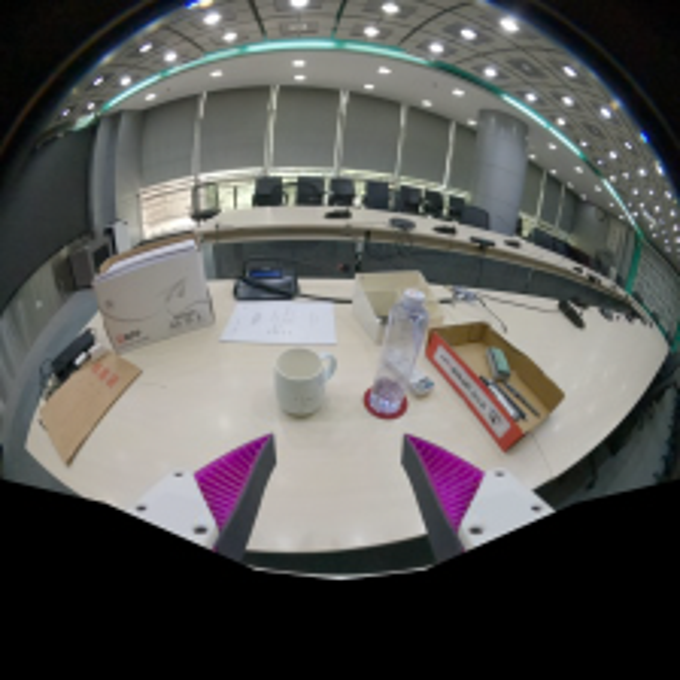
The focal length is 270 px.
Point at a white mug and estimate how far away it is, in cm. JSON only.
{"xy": [295, 387], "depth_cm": 41.2}
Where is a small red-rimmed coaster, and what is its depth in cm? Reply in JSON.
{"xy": [371, 411], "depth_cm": 49.1}
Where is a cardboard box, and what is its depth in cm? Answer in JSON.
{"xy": [465, 341], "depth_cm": 69.5}
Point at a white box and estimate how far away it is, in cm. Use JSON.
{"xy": [147, 295], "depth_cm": 51.0}
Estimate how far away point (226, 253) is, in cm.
204.0
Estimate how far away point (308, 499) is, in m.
0.340
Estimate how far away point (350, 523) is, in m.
0.313
